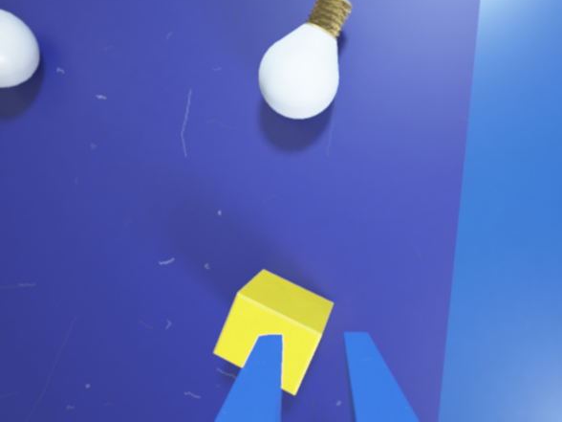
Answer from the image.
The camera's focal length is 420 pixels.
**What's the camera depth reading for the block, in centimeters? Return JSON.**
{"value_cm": 18.3}

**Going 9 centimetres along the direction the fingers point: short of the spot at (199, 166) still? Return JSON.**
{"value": true}

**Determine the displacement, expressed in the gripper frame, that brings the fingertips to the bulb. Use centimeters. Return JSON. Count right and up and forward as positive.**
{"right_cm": -0.1, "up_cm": 6.0, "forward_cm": 9.6}

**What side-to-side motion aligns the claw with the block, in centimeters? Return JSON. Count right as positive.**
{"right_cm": -1.5}

